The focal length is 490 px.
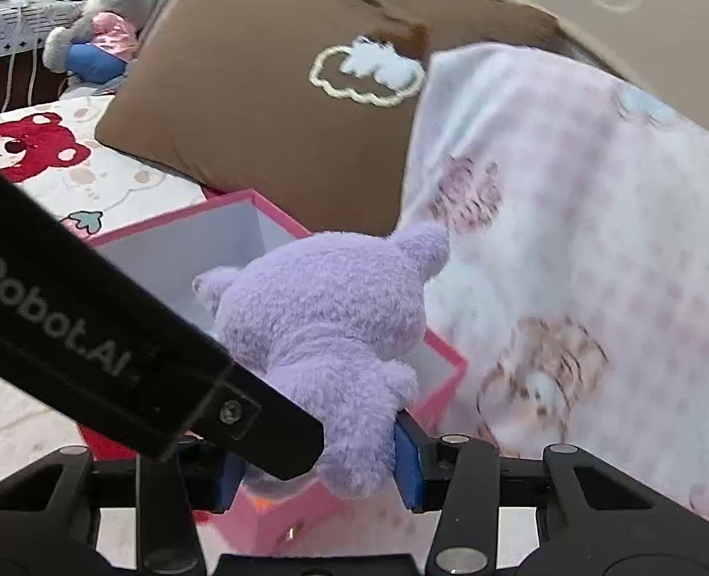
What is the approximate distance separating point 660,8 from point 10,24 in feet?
4.60

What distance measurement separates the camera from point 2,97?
40.37 inches

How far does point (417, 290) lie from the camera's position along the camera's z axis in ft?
0.51

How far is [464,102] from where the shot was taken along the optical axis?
45.1 cm

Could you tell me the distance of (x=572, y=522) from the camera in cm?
6.2

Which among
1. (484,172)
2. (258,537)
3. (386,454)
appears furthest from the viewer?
(484,172)

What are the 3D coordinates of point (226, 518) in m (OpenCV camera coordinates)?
(-0.082, 0.151, 0.289)

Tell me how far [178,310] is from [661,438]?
0.48m

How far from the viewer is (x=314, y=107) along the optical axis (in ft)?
1.86

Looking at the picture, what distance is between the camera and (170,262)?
46.6cm

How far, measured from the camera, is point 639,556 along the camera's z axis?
51mm

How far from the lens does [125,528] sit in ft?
0.97

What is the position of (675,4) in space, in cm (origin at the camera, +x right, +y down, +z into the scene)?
(34.7, -30.2, 37.5)

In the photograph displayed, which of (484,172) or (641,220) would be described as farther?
(484,172)

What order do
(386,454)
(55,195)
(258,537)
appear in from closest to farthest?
(386,454) → (258,537) → (55,195)

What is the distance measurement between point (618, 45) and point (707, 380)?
353 millimetres

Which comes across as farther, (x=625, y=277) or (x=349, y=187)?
(x=349, y=187)

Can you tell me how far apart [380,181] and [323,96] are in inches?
5.26

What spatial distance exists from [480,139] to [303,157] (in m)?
0.23

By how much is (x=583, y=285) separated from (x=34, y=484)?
41.5 cm

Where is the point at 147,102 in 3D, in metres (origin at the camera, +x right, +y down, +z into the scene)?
(-0.314, -0.291, 0.676)

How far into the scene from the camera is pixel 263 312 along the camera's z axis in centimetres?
14.7

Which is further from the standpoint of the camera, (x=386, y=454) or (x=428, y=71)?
(x=428, y=71)
